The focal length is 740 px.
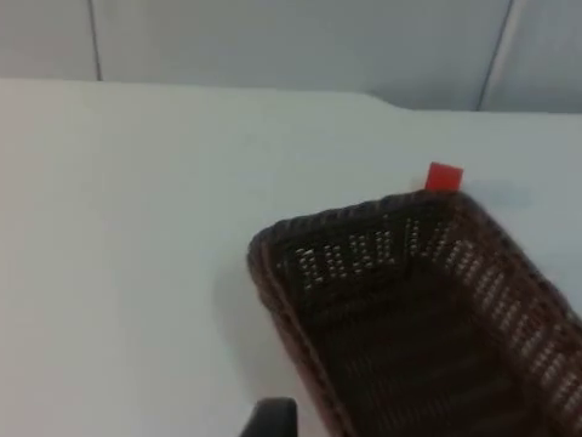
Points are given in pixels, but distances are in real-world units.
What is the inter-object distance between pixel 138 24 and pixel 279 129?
162 millimetres

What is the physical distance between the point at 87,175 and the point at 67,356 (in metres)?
0.193

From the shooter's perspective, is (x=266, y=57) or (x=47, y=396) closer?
(x=47, y=396)

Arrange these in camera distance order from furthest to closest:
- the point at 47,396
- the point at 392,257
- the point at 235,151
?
the point at 235,151 → the point at 392,257 → the point at 47,396

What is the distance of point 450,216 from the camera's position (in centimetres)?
57.4

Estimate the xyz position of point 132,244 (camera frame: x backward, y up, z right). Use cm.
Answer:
(-59.2, -2.1, -12.5)

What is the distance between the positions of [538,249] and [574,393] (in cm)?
17.6

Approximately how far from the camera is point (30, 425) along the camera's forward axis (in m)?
0.469

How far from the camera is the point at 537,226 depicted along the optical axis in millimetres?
650

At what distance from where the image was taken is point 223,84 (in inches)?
30.33

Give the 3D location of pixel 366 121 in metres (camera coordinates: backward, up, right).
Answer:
(-0.747, 0.097, 0.076)

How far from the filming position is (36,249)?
581 mm

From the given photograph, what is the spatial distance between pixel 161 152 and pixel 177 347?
0.224 metres

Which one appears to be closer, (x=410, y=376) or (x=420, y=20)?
(x=410, y=376)

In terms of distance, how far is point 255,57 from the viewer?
750 mm

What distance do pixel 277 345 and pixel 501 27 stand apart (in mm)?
417

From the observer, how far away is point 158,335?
529mm

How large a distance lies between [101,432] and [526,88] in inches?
22.41

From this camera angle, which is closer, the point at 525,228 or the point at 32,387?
the point at 32,387

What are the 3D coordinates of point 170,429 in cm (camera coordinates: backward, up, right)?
(-47.5, -13.4, -7.7)

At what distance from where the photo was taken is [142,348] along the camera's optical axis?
0.519 meters

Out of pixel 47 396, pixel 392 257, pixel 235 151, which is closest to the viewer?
pixel 47 396

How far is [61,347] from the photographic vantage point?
0.514 meters
